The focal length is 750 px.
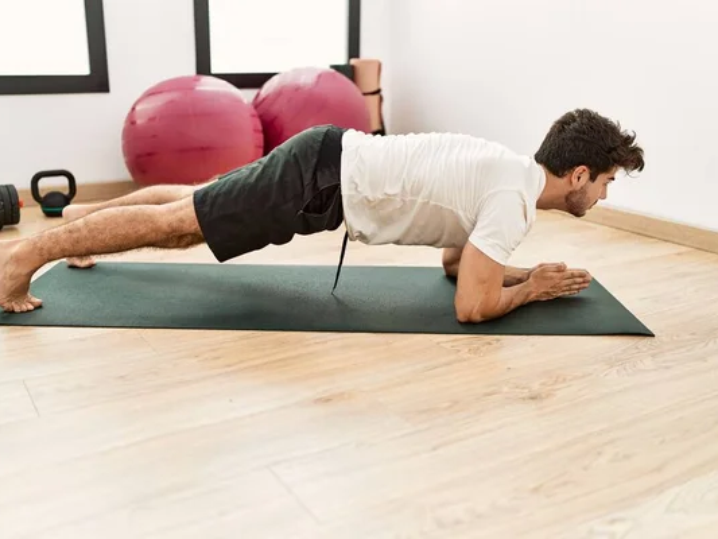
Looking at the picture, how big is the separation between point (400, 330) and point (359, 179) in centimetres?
45

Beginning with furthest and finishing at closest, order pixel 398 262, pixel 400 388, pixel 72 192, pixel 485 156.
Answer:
pixel 72 192
pixel 398 262
pixel 485 156
pixel 400 388

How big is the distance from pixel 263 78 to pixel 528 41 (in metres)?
1.65

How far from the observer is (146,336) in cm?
211

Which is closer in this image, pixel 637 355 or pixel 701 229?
pixel 637 355

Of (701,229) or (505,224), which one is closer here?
(505,224)

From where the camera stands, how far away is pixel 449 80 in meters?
4.49

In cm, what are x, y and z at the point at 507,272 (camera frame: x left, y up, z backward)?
(-50, -1, -255)

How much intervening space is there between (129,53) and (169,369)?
2818mm

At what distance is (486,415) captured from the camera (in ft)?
5.46

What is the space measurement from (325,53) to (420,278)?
2.70 metres

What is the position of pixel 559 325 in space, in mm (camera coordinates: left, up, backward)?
(-595, -166, -2233)

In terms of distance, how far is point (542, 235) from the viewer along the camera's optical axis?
3.46 m

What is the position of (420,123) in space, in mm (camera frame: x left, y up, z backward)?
(-397, 937, -4814)

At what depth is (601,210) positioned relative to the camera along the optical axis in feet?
12.0

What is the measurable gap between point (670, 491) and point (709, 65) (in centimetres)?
220

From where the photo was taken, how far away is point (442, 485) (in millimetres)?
1379

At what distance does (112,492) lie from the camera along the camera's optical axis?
134cm

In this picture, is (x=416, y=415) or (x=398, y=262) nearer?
(x=416, y=415)

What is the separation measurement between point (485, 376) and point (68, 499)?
101 cm

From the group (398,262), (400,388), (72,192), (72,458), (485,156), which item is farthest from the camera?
(72,192)

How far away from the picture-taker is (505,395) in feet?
5.81

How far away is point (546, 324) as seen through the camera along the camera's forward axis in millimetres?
2242
